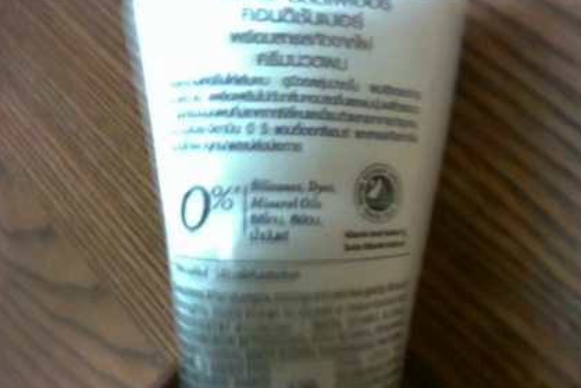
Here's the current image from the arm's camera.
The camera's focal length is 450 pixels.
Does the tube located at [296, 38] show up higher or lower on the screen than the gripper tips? higher
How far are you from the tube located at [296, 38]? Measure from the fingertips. 2.6 inches
